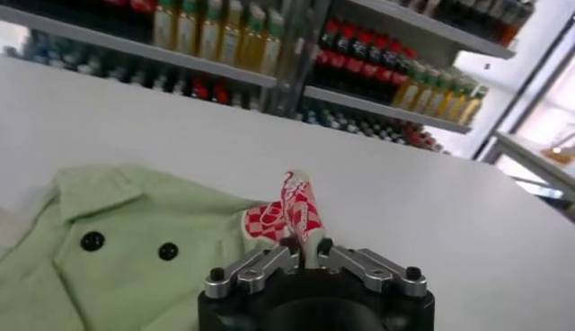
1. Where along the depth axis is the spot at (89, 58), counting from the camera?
105.6 cm
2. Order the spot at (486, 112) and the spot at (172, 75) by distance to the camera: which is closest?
the spot at (172, 75)
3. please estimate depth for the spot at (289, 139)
53.6 cm
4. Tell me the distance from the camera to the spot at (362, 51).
113.0 cm
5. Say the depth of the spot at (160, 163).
37.1 cm
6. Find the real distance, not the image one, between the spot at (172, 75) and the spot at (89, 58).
28.2 cm
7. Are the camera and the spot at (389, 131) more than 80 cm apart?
yes
